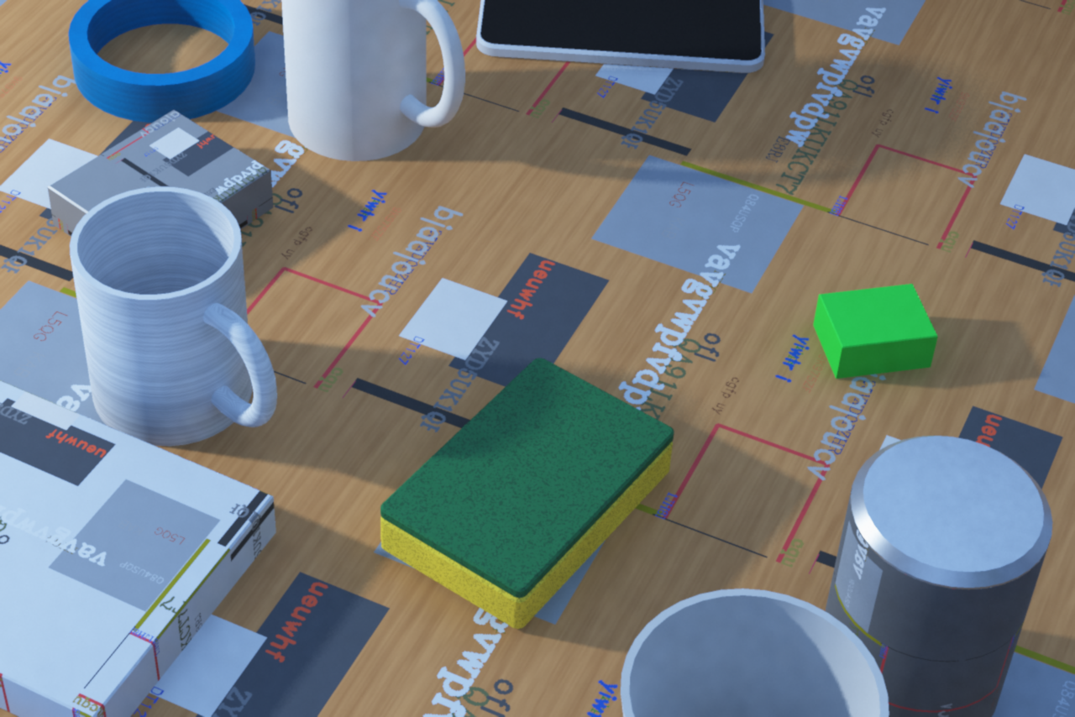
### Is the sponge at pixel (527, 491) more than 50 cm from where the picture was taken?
yes

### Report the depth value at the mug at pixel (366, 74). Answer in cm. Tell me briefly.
Roughly 103.7 cm.

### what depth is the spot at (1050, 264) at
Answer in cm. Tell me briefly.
Somewhere near 104.0 cm.

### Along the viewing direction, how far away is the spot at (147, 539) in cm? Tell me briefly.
The depth is 86.3 cm.

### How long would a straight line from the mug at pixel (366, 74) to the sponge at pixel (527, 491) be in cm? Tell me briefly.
I get 25.8 cm.

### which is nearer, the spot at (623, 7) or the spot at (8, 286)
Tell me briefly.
Going with the spot at (8, 286).

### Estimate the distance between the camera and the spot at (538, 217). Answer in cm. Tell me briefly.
Roughly 105.0 cm from the viewpoint.

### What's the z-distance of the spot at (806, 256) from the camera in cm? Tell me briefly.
It's roughly 103.7 cm from the lens.

